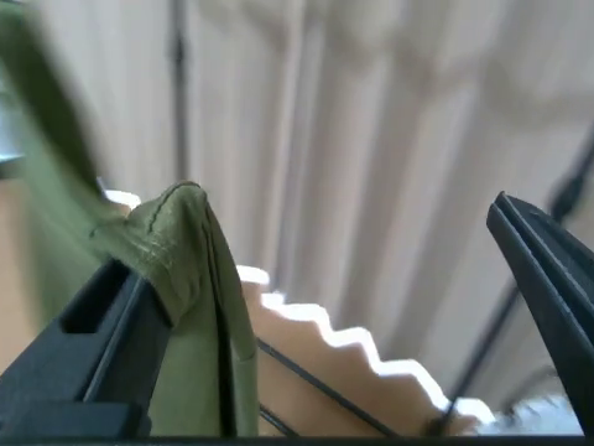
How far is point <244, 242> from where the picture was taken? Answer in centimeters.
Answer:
That's 123.1 centimeters.
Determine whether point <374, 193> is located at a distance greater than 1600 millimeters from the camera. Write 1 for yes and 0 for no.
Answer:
0
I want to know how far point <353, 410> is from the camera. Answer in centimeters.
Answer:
101.9 centimeters or so.
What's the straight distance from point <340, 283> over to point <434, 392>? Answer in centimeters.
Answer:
Around 38.7 centimeters.
